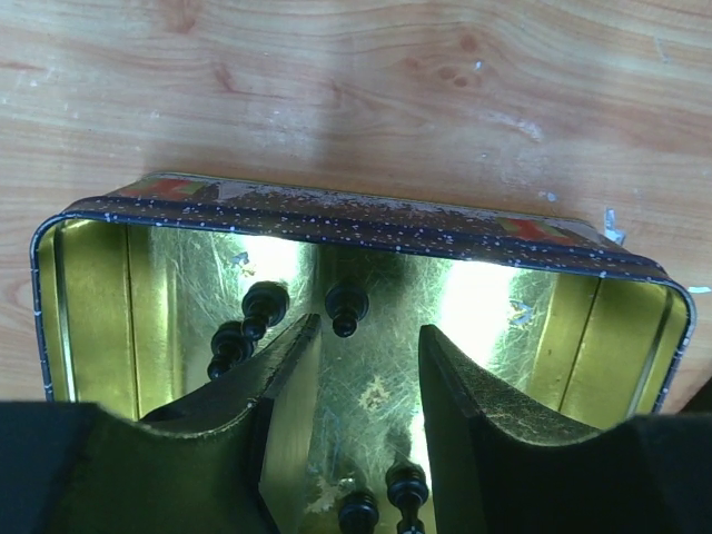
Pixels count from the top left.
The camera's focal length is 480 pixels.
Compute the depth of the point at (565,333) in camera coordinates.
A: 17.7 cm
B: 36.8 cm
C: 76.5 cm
A
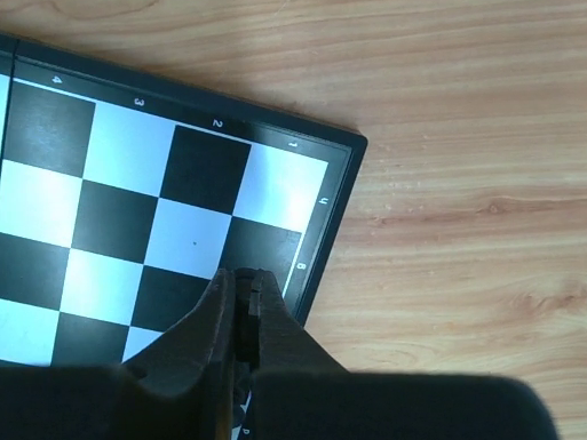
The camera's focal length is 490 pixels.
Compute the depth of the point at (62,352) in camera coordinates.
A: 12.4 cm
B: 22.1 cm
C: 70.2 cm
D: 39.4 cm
B
